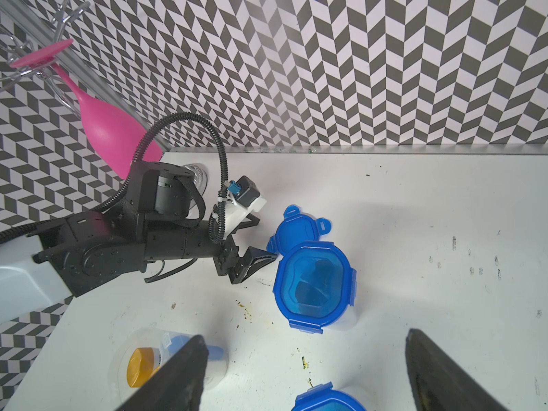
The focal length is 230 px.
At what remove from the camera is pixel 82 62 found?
62.0 centimetres

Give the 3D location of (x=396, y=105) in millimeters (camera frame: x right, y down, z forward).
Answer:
(216, -163, 391)

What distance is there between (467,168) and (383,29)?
0.837 ft

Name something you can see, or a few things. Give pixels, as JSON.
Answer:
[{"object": "open tub", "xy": [159, 359]}]

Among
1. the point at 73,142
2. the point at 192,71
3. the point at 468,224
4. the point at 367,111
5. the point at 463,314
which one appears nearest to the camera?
the point at 463,314

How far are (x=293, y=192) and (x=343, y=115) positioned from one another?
6.85 inches

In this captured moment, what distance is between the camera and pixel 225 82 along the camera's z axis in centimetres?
50.0

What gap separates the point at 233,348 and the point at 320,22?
0.49 metres

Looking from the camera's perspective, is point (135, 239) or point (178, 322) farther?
point (178, 322)

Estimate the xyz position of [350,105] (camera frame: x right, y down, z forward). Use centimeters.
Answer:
(14.7, -17.5, 42.8)

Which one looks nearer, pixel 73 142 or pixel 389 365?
pixel 389 365

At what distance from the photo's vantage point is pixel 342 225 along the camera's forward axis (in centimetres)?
40.8

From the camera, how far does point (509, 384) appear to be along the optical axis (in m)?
0.23

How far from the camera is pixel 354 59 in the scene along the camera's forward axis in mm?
362

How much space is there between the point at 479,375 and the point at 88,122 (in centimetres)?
60.7

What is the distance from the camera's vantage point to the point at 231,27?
40.4 centimetres

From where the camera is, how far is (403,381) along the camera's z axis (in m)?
0.27

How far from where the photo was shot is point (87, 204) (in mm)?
671
